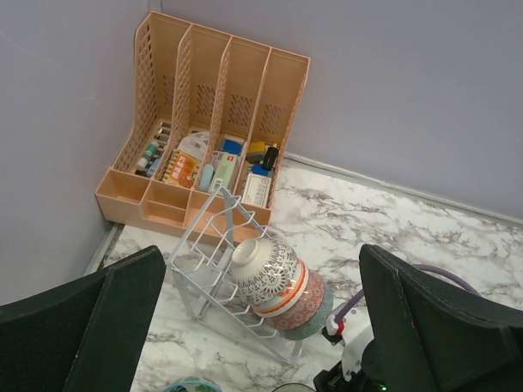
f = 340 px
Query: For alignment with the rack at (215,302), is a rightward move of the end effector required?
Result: no
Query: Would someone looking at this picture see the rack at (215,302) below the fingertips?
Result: yes
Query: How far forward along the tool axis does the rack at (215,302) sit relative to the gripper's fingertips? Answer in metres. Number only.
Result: 0.131
